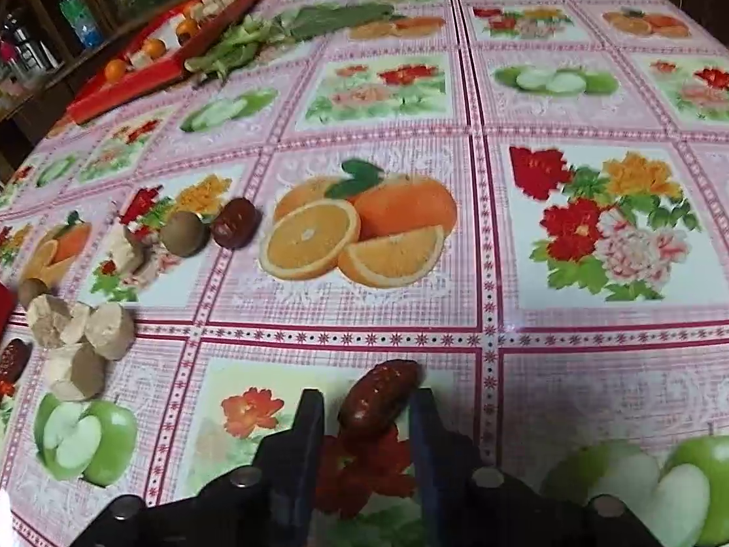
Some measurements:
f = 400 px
The orange at (304, 246): how wide? Measure in millimetres. Digits only. 50
Estimate how far from the lens the dark red date at (235, 225) is. Measure in millimetres. Digits only. 181
